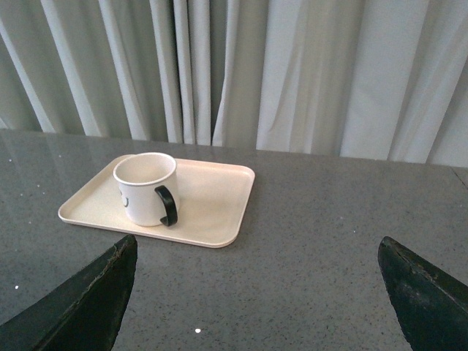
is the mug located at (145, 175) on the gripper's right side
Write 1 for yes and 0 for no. 0
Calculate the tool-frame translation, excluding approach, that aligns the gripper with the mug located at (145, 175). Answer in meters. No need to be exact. Left by 0.16 m; down by 0.18 m.
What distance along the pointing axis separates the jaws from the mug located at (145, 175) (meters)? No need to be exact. 0.36 m.
